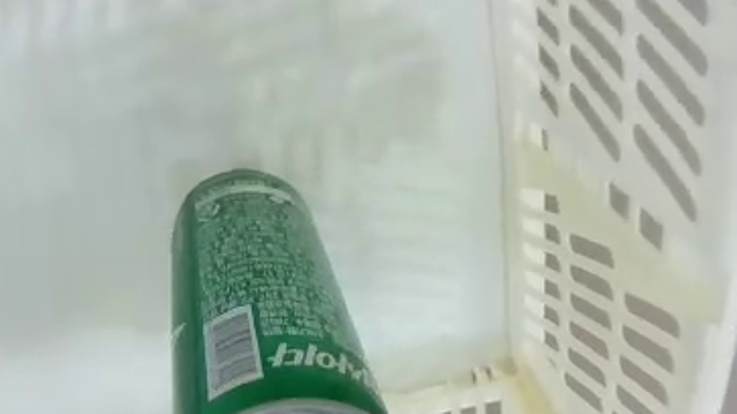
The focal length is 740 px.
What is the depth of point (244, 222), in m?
0.22
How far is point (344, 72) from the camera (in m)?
0.24
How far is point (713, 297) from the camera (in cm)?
14.9
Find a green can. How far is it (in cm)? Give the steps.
Position in the image: (266, 346)
Edges: (171, 367), (368, 363)
Apparent size = √((368 - 171)² + (367 - 363)²) = 197 px
True size ≈ 4.9 cm
Depth = focal length · true size / apparent size = 740 · 4.9 / 197 = 18.4 cm
